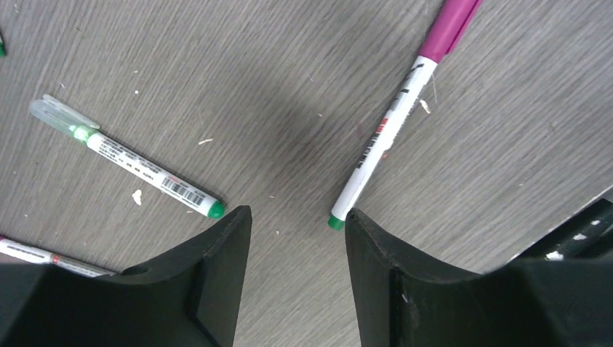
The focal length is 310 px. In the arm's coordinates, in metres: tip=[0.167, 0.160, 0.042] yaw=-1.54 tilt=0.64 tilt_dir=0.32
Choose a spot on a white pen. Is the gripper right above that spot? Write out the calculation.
White pen: pixel (48, 108)
Where the gripper would land: (310, 191)
Error right in the picture ≈ -0.162 m
Error up in the picture ≈ 0.047 m
Picture right, in the arm's axes = (cos(yaw), sin(yaw)) = (cos(-1.54), sin(-1.54)) = (0.031, -1.000)
Picture up, in the arm's axes = (-sin(yaw), cos(yaw)) = (1.000, 0.031)
Move = error right × picture right + error up × picture up = -0.162 × (0.031, -1.000) + 0.047 × (1.000, 0.031) = (0.042, 0.163) m
New position = tip + move = (0.167, 0.160) + (0.042, 0.163) = (0.209, 0.323) m
Distance to move = √(0.042² + 0.163²) = 0.168 m
Lined up (within 0.02 m)? 0.168 ≥ 0.02, so no
